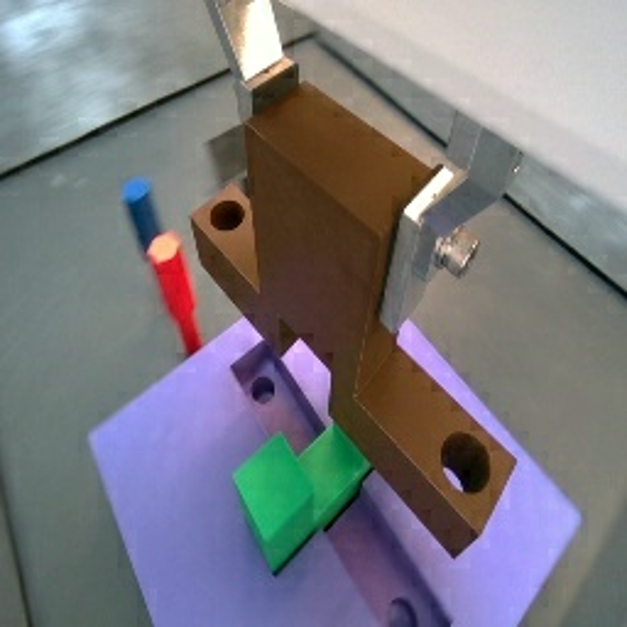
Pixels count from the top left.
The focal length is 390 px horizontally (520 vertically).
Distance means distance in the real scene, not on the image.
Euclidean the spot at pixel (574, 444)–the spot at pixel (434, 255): 11.4 inches
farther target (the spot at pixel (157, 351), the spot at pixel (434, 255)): The spot at pixel (157, 351)
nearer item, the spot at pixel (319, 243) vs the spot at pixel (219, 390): The spot at pixel (319, 243)
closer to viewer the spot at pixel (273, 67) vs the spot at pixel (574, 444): The spot at pixel (273, 67)
